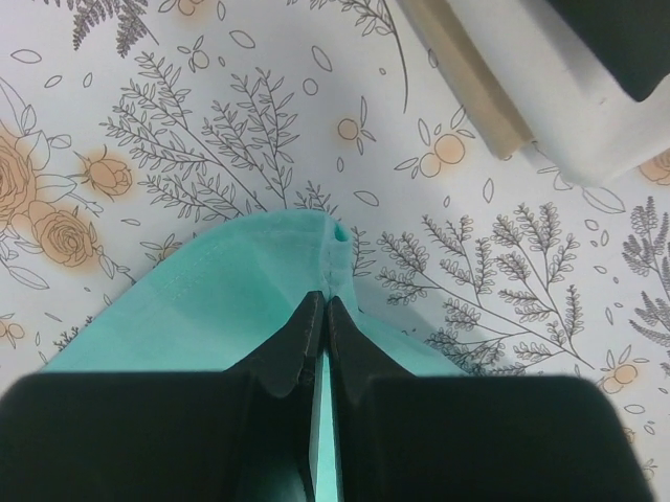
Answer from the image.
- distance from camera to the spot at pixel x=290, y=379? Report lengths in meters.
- 0.074 metres
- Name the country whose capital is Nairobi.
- Kenya
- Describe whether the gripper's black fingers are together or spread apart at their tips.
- The tips of the black fingers are together, or very nearly so.
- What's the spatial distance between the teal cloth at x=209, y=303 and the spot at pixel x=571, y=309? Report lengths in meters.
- 0.166 metres
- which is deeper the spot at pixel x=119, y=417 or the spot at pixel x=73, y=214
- The spot at pixel x=73, y=214
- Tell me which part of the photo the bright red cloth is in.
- The cloth is teal rather than red, and it's in the lower part of the photo, partly hidden by the gripper.
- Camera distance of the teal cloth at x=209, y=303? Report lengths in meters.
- 0.193 metres
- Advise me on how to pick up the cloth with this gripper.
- Pinch a raised fold of the cloth between the fingertips and lift slowly, so that the patterned surface beneath isn't caught too.
